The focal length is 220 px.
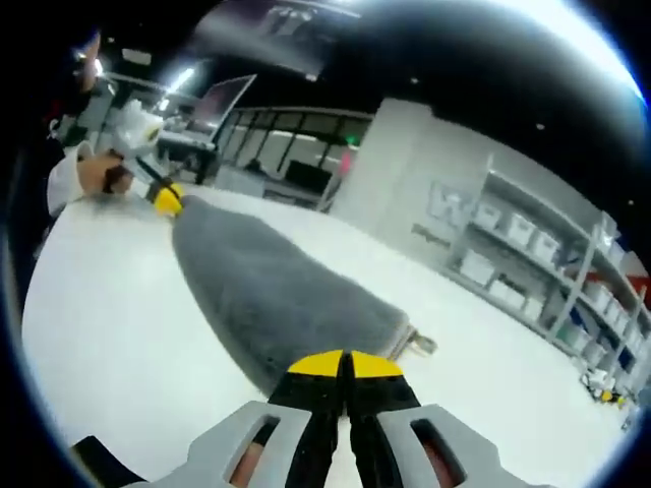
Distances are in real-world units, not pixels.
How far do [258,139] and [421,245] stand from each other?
4250mm

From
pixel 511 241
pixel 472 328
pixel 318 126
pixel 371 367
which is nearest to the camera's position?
pixel 371 367

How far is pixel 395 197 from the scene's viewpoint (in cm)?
265.6

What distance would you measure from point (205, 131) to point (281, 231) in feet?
1.303

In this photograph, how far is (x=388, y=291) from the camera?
1.352 ft

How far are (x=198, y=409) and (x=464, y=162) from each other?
3.054 m

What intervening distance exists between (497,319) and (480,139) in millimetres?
2668

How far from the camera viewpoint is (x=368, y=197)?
267.9 cm

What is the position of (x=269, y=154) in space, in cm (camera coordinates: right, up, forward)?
(-153.2, 217.6, 419.5)

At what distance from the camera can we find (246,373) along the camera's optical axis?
0.388 feet

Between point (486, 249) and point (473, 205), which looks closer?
point (473, 205)

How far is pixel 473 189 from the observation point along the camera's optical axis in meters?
2.256

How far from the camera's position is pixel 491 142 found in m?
2.061

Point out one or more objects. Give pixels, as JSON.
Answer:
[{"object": "towel", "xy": [274, 295]}, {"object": "shelves", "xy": [529, 254]}, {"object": "small tag", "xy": [420, 346]}]

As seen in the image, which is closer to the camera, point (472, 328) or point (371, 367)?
point (371, 367)

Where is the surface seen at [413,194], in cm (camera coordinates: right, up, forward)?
(95.0, 75.0, 257.8)

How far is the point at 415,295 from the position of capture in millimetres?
465

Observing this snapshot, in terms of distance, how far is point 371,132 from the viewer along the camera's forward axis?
2.616 meters
